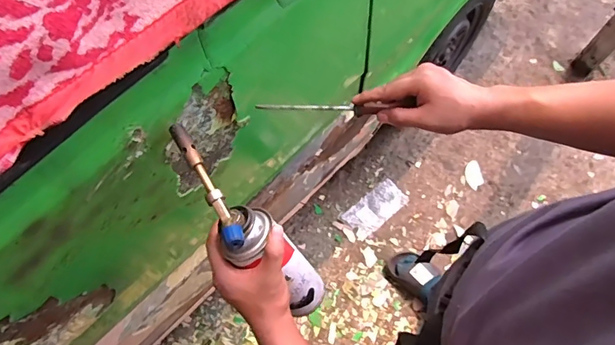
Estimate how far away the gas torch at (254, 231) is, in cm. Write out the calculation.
Opposite edges: (169, 131), (324, 286)
Actual span: about 24.3 cm
Span in the image = sqrt((324 - 169)^2 + (286 - 131)^2) = 219 px
Focal length: about 450 px
Depth = focal length * actual span / span in the image = 450 * 24.3 / 219 = 49.9 cm
